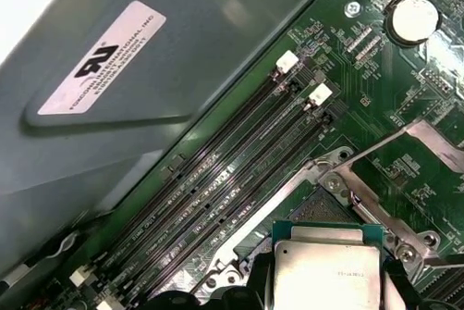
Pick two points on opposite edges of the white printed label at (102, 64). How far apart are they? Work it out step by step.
Real size: about 2.9 cm
Edges: (59, 114), (151, 9)
Apparent size = sqrt((151 - 59)^2 + (114 - 9)^2) = 140 px
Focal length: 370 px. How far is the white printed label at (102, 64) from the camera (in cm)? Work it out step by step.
Depth = focal length * real size / apparent size = 370 * 2.9 / 140 = 7.7 cm
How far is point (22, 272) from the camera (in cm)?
15.9
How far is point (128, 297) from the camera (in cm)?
18.6
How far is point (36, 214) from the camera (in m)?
0.12
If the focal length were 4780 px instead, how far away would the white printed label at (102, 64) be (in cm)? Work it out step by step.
Depth = focal length * real size / apparent size = 4780 * 2.9 / 140 = 99.0 cm
